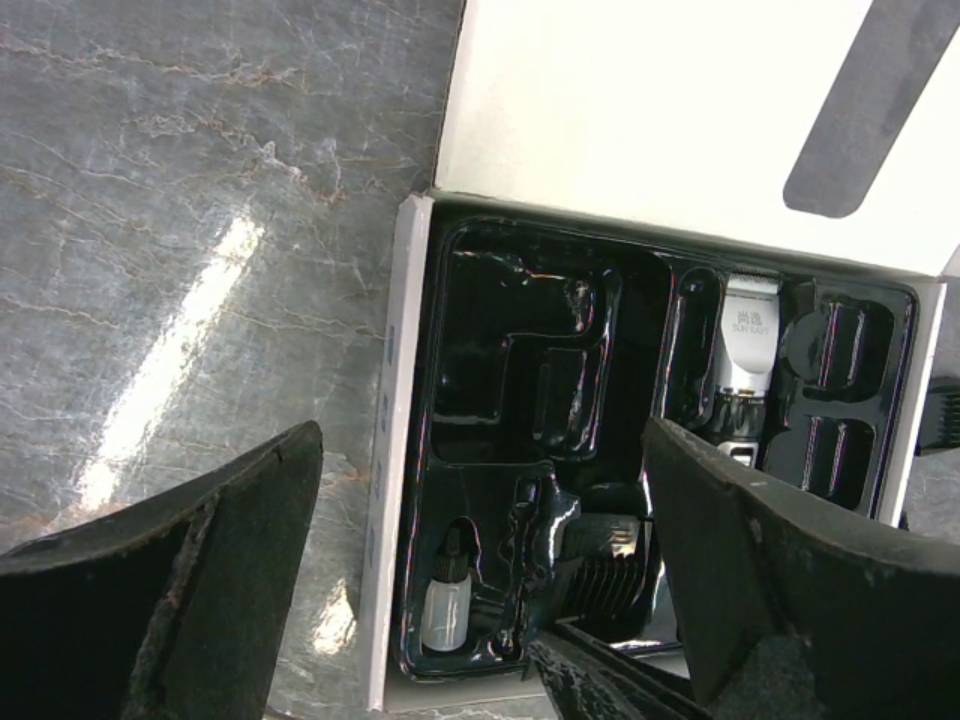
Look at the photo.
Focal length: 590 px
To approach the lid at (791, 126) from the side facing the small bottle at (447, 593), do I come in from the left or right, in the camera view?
Left.
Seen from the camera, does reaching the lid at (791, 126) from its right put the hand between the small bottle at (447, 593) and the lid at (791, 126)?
No.
